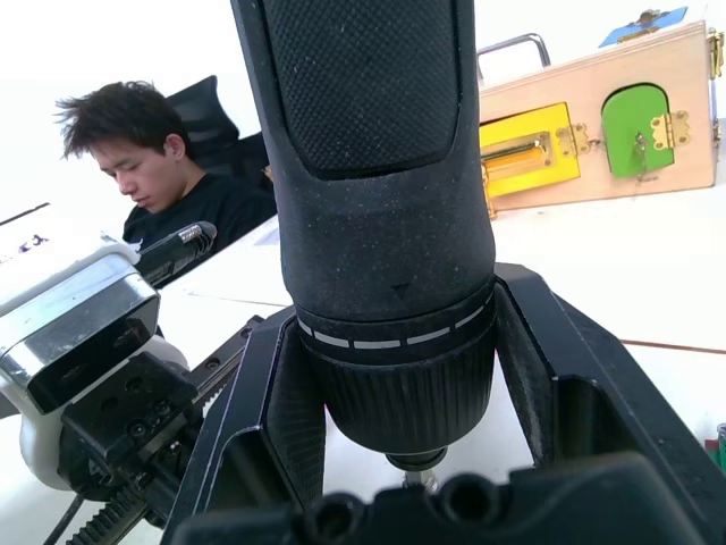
Q: depth from camera for the spot at 387,168
[centimetres]
A: 6.3 centimetres
Q: Please tell me the depth of the spot at 132,287 as seen from the camera. [centimetres]
A: 12.4 centimetres
Q: What is the distance between the camera and the spot at 714,174? [centimetres]
A: 33.9 centimetres
Q: Given the spot at 264,226 and the spot at 629,130, return the one farther from the camera.
A: The spot at 264,226
